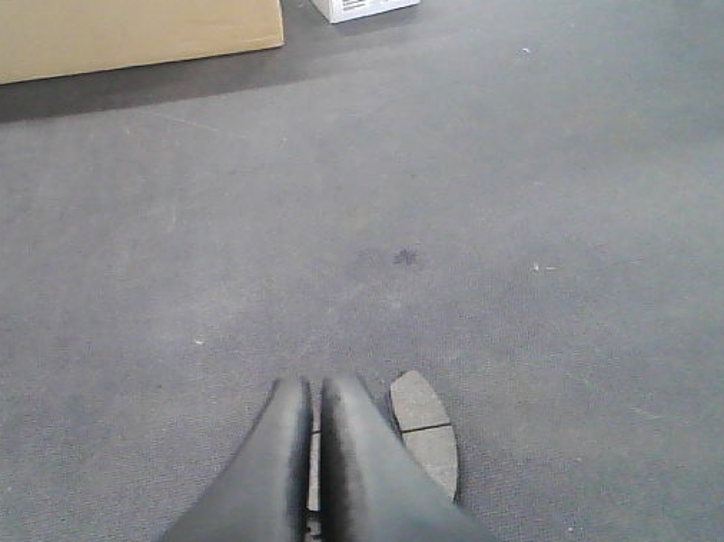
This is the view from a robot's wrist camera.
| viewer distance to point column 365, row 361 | 51.2 cm |
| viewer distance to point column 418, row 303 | 55.2 cm |
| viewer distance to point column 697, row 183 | 64.4 cm |
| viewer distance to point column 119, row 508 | 43.4 cm |
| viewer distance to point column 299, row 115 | 80.2 cm |
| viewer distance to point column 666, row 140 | 70.1 cm |
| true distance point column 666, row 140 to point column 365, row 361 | 39.5 cm |
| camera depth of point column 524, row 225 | 61.6 cm |
